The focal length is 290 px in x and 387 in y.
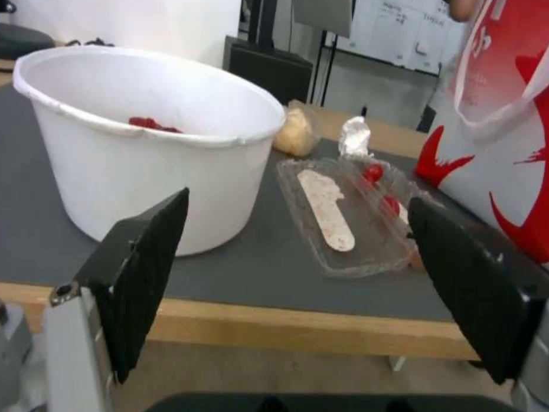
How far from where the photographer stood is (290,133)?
464 mm

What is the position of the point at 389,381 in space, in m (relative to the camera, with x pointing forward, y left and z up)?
(1.216, -0.492, -0.563)

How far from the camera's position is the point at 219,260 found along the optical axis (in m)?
0.258

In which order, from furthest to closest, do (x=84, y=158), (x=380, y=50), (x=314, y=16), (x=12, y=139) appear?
1. (x=380, y=50)
2. (x=314, y=16)
3. (x=12, y=139)
4. (x=84, y=158)

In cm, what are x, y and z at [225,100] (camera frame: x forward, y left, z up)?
(36.4, 6.2, 10.1)

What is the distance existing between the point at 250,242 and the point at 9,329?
0.733 feet

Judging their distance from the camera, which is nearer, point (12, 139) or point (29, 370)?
point (29, 370)

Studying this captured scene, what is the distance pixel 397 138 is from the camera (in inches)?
30.11

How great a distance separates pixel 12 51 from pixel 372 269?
65.4cm

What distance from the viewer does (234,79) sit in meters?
0.359

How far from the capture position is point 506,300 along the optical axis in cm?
7.7

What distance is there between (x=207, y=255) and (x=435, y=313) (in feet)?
0.718

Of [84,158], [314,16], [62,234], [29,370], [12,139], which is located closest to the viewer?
[29,370]

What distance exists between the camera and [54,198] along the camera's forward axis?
26.1 cm

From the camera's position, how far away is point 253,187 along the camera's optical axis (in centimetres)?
27.1

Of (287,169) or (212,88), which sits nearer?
(212,88)

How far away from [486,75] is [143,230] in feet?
1.603

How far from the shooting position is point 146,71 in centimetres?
34.9

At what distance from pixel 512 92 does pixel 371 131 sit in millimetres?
384

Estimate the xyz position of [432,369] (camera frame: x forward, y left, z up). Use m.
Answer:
(1.306, -0.728, -0.564)

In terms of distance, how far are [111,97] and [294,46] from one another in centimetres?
272.2

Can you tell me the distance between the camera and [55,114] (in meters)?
0.184

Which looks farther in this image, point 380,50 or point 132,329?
point 380,50
